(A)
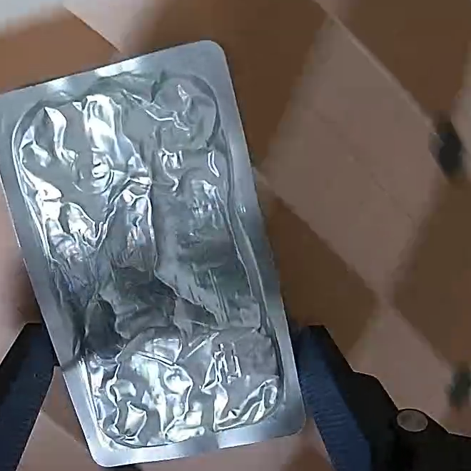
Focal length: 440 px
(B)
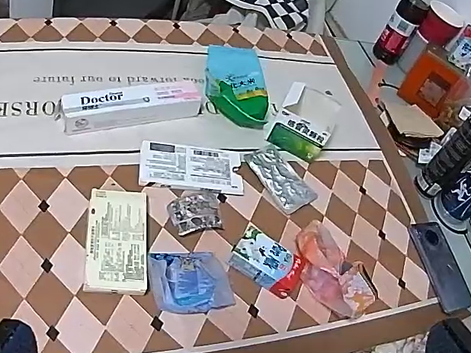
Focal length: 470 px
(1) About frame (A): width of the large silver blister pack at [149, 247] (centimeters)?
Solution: 6.6
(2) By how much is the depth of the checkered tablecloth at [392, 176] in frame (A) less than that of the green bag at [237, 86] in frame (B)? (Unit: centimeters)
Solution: 61.1
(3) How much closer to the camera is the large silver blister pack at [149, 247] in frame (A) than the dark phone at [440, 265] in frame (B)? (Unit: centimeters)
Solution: 56.8
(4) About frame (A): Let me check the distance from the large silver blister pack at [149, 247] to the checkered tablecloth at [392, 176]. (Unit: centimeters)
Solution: 7.5
